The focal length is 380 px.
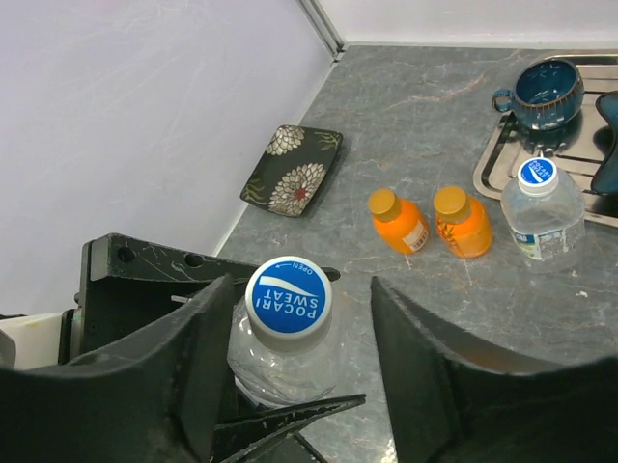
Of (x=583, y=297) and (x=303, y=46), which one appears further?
(x=303, y=46)

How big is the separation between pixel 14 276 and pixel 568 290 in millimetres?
817

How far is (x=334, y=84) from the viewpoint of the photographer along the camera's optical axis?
83.2 cm

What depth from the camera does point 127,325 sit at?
6.84 inches

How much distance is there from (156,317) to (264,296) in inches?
3.56

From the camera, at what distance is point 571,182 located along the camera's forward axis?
1.114ft

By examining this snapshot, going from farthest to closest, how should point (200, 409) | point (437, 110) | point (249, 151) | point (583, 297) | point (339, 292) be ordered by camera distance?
point (249, 151), point (437, 110), point (339, 292), point (583, 297), point (200, 409)

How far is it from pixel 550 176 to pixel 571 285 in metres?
0.199

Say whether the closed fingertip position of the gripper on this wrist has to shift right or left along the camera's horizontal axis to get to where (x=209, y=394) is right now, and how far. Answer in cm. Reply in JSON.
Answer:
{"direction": "left", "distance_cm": 2.7}

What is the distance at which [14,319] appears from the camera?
15.2 cm

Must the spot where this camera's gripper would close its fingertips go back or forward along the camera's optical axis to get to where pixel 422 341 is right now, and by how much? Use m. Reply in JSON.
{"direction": "back", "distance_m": 0.065}

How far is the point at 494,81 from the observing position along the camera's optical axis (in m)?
0.614

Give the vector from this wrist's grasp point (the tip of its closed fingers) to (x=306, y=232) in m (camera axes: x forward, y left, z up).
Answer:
(0.549, -0.001, 0.019)

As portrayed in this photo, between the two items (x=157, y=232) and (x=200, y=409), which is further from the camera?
(x=157, y=232)

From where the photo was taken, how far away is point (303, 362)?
156mm

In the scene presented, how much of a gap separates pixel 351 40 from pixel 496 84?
39.0cm

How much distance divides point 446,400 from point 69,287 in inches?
30.59

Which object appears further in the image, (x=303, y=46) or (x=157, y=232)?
(x=303, y=46)

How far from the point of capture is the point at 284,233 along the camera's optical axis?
72.8 centimetres

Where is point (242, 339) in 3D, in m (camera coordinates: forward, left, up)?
(0.165, 0.028, -0.047)

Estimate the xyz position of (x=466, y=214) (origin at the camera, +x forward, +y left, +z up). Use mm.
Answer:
(443, -188, 21)

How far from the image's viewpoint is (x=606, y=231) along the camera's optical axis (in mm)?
446

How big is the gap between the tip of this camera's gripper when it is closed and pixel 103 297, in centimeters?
9.2

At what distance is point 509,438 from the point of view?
5.4cm

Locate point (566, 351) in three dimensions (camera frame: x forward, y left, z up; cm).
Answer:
(42.0, -29.1, -13.4)

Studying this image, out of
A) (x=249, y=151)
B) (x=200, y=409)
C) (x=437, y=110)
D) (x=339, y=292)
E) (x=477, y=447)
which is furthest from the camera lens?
(x=249, y=151)

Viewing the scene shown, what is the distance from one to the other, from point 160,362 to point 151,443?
15 millimetres
